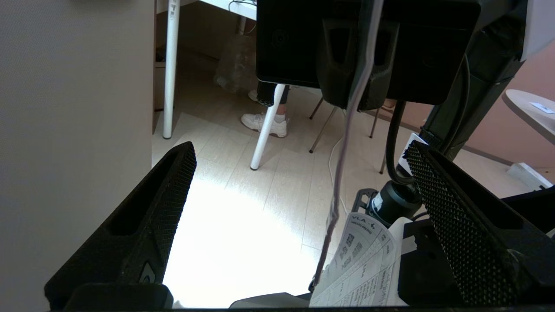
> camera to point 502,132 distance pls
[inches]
85.2 in
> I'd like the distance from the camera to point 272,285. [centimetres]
102.2 cm
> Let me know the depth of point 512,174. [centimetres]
219.7 cm
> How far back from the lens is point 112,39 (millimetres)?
309 mm
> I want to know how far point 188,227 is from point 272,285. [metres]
0.387 m
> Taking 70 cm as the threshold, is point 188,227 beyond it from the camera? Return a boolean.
true
